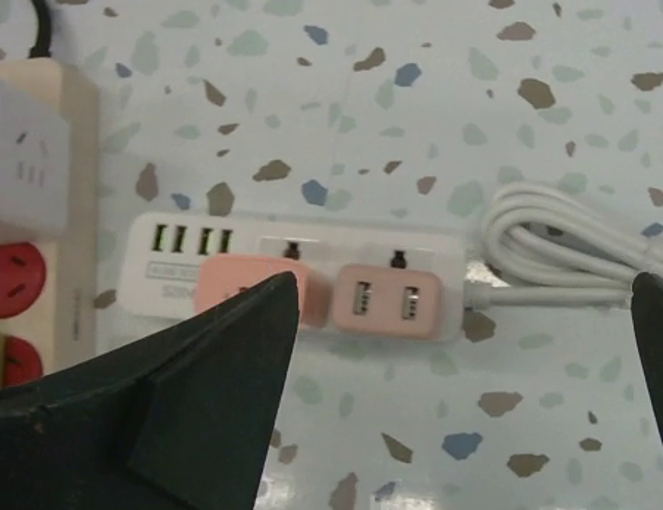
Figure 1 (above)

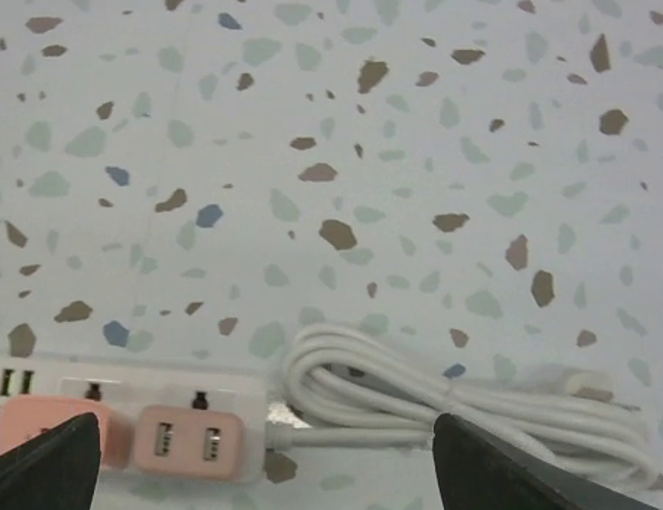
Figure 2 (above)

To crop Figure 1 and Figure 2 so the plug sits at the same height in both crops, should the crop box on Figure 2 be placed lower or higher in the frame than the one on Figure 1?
lower

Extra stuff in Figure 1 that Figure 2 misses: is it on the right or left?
left

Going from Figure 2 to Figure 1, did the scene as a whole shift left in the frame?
no

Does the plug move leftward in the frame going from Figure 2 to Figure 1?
no

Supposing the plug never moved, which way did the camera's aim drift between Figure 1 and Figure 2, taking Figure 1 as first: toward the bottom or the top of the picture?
the top

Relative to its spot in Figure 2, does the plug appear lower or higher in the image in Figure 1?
higher

